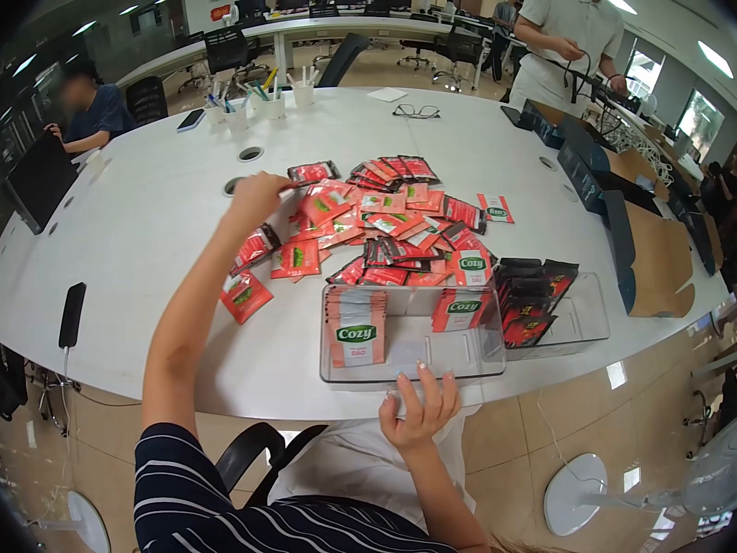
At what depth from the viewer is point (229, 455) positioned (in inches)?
14.48

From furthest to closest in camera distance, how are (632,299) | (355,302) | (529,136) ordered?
(529,136)
(632,299)
(355,302)

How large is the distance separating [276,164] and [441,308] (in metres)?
0.457

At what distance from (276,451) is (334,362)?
0.378 meters

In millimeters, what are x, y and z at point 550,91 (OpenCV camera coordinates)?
(743, -763, 788)

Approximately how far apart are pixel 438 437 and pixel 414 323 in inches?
9.93

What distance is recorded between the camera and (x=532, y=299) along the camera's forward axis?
1.008 ft

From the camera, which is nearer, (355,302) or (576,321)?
(355,302)

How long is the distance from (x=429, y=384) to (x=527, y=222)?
407mm

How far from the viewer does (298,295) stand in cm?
39.0

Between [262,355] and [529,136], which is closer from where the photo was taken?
[262,355]

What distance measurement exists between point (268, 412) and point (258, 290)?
173 mm

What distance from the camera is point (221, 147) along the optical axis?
609 mm

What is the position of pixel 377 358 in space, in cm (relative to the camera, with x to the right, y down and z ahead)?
(1.1, 10.1, 33.8)

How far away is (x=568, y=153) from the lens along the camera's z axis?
0.607 m

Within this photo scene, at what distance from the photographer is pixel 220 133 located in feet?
2.140

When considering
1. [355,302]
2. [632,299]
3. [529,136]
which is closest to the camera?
[355,302]

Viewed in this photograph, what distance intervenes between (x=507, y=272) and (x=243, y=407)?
37.6 cm

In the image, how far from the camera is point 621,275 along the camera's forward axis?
0.415 m

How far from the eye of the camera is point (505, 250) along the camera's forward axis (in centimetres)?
45.0

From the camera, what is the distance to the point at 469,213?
486 millimetres

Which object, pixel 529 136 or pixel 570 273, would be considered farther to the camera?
pixel 529 136

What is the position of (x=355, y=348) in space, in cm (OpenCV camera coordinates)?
(-1.6, 8.5, 32.6)
